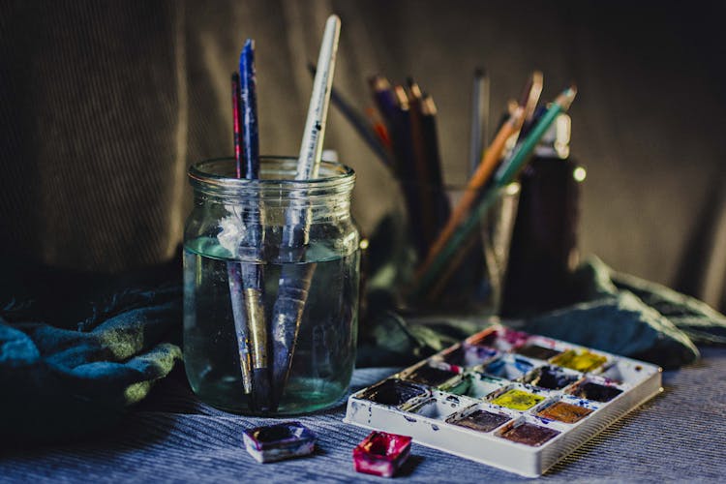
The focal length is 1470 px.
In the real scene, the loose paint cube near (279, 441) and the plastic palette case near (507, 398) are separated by 10.9 cm, point to point.
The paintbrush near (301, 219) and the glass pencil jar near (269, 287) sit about 3.1 cm from each other.
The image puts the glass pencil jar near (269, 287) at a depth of 60.7 cm.
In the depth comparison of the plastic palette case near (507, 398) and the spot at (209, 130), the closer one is the plastic palette case near (507, 398).
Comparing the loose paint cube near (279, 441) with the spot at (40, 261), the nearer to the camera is the loose paint cube near (279, 441).
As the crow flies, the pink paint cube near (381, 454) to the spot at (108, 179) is 20.9 cm.
